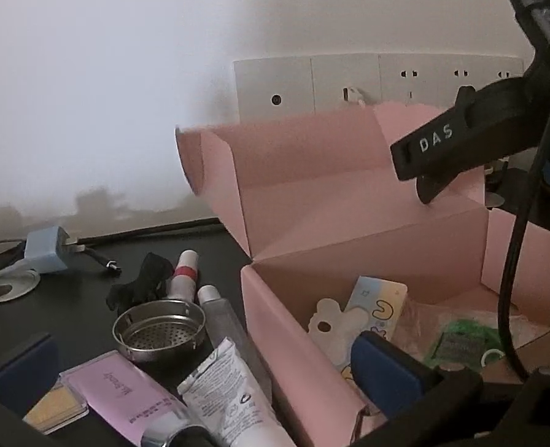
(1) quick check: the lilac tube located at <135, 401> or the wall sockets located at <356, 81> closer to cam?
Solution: the lilac tube
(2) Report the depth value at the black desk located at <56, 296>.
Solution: 31.5 cm
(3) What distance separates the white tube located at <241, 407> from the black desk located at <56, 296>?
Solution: 20.5 cm
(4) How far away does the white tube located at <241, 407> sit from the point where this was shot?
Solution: 17.9 cm
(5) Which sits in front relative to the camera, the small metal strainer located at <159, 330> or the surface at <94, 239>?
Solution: the small metal strainer located at <159, 330>
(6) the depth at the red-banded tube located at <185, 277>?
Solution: 30.7 cm
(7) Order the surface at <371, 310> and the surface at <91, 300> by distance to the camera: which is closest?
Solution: the surface at <371, 310>
